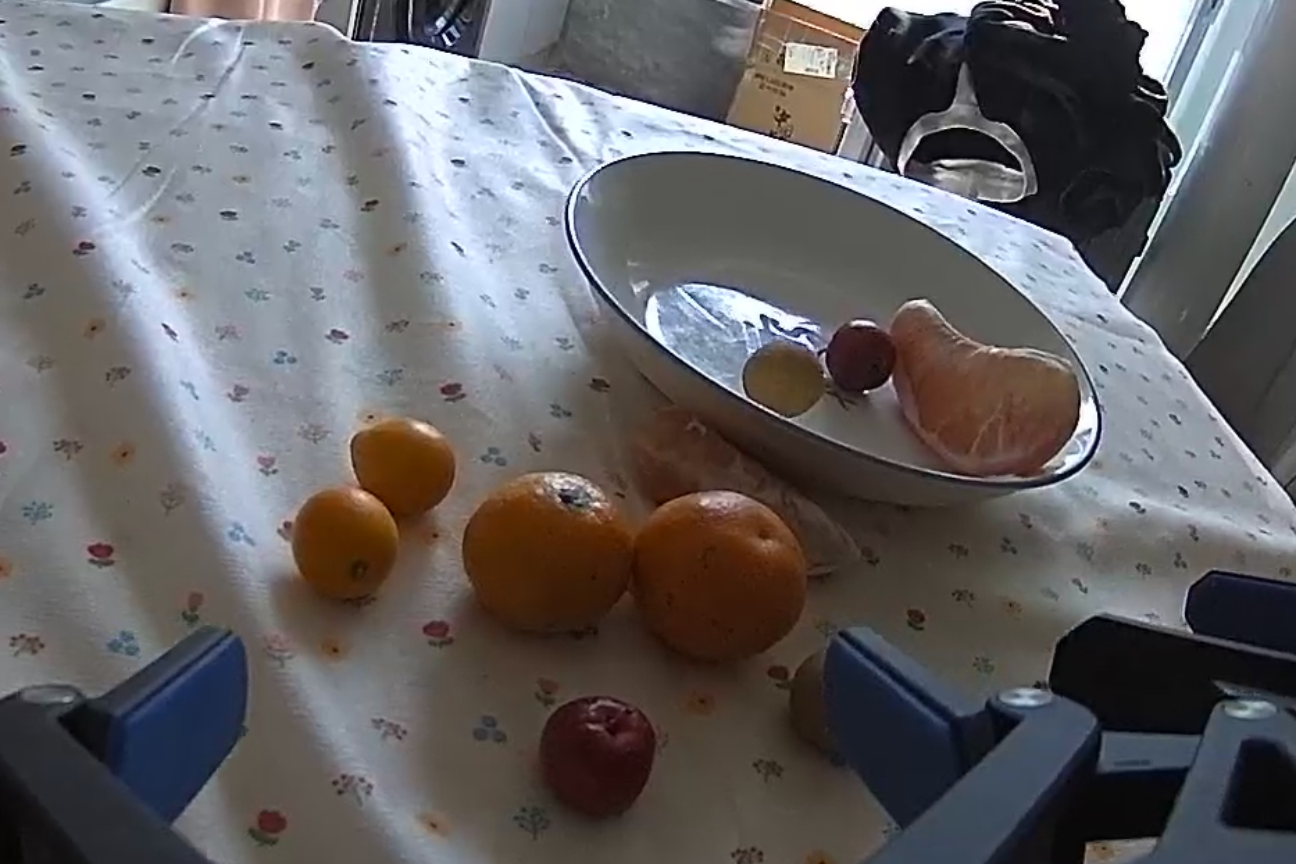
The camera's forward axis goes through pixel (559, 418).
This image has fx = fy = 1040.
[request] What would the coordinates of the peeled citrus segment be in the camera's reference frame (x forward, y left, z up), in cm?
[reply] (31.8, -14.6, 0.0)
